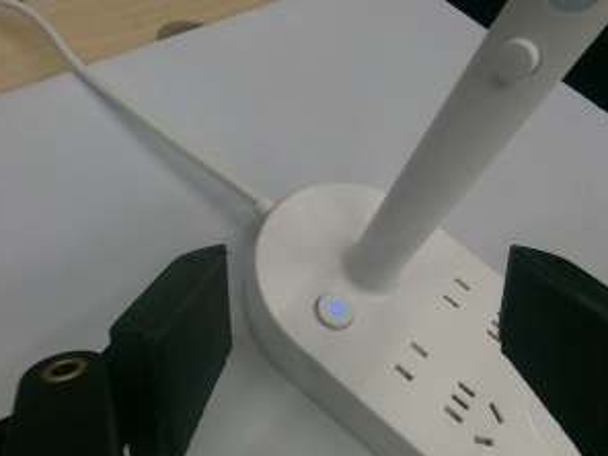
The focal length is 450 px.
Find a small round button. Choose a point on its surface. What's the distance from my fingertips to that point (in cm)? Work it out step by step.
Where the fingertips would meet: at (364, 276), depth ~ 11.4 cm
Small round button: at (333, 309), depth ~ 17.8 cm
Ahead = object depth - fingertip depth = 17.8 - 11.4 = 6.4 cm
Right of the fingertips ~ -0.7 cm
Down from the fingertips ~ 1.7 cm
Total distance = sqrt(ahead**2 + right**2 + down**2) = sqrt(6.4**2 + (-0.7)**2 + 1.7**2) = 6.7 cm
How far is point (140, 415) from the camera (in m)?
0.07
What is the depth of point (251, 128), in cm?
26.8
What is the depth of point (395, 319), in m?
0.19
